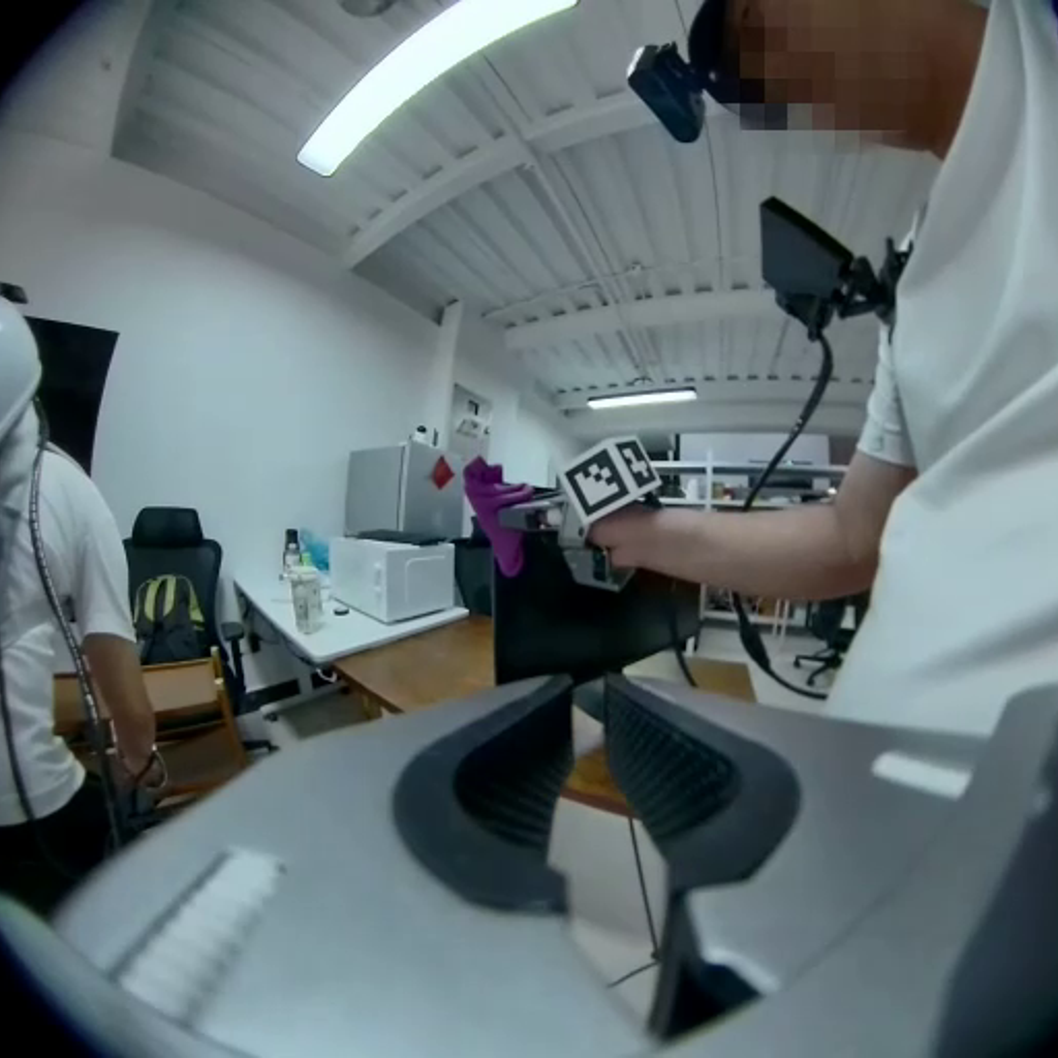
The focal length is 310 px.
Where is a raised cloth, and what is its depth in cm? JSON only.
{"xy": [492, 507], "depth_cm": 38.5}
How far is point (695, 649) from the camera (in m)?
2.33
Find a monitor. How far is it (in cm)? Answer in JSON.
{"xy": [554, 620], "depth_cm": 49.2}
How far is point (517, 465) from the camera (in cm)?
322.4
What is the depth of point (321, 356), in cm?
135.4
